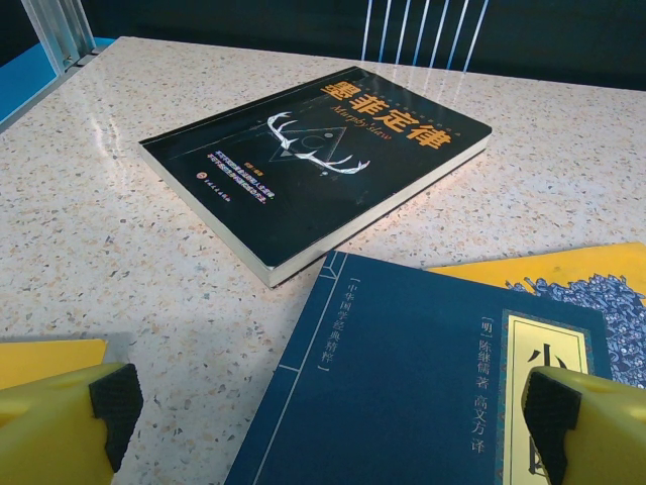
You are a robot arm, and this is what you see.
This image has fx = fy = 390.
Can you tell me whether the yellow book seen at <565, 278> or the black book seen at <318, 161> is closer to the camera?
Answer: The yellow book is nearer the lens.
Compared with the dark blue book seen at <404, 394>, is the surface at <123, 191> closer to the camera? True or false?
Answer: false
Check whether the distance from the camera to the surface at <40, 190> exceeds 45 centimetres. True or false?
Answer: false
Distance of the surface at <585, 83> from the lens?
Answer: Its depth is about 41.8 centimetres.
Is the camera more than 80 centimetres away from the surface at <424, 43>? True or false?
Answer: false
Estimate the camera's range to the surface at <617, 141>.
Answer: It's roughly 32.4 centimetres from the lens.
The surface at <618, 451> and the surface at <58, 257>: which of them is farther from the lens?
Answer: The surface at <58, 257> is the more distant one.
